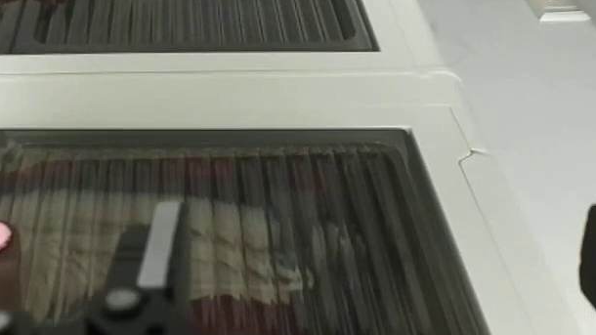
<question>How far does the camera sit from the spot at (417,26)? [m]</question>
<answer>0.406 meters</answer>
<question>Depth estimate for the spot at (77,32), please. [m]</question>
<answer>0.390 meters</answer>
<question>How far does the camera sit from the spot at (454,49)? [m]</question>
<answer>0.912 meters</answer>
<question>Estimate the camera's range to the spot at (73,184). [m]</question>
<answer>0.315 meters</answer>
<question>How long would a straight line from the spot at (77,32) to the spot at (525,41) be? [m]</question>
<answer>0.681 meters</answer>
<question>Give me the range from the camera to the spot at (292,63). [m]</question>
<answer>0.375 meters</answer>
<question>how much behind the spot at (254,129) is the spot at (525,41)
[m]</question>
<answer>0.590 meters</answer>
